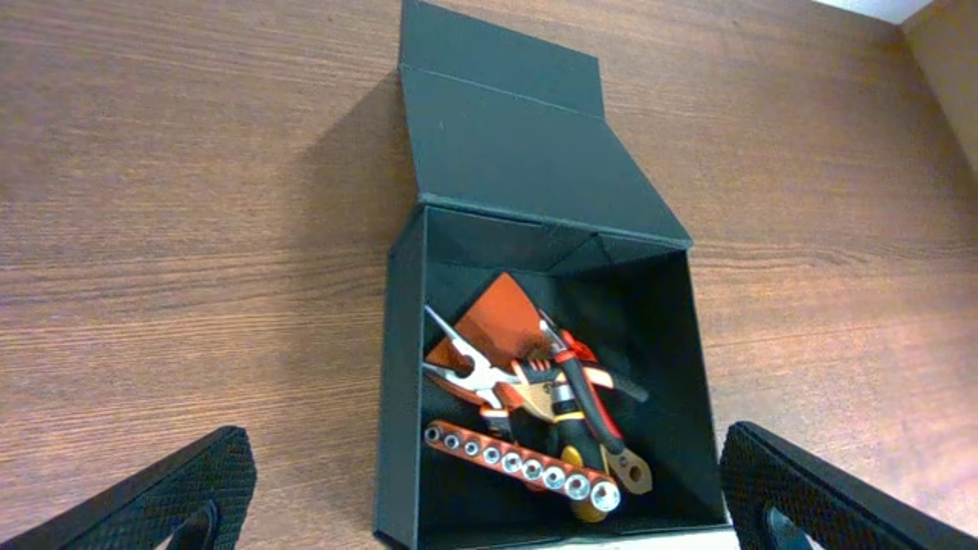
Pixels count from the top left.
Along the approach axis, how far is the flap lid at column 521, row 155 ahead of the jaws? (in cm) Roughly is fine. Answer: approx. 28 centimeters
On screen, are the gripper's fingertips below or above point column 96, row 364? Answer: below
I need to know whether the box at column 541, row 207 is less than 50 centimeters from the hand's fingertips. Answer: yes
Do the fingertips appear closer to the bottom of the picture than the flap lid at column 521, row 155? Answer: yes
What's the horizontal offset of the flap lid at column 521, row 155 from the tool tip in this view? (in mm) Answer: right by 22 millimeters
